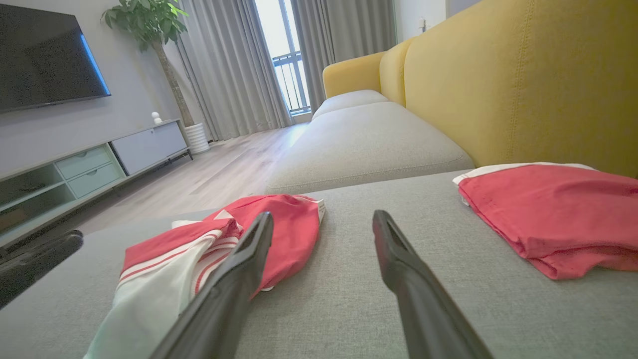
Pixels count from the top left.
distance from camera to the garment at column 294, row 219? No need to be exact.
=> Around 30 centimetres.
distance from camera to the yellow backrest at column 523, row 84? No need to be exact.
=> Around 45 centimetres.
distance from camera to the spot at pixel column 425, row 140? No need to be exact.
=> Around 66 centimetres.
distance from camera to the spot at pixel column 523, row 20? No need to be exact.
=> Around 42 centimetres.
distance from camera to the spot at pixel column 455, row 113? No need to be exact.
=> Around 71 centimetres.
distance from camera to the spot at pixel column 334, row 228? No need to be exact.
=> Around 32 centimetres.
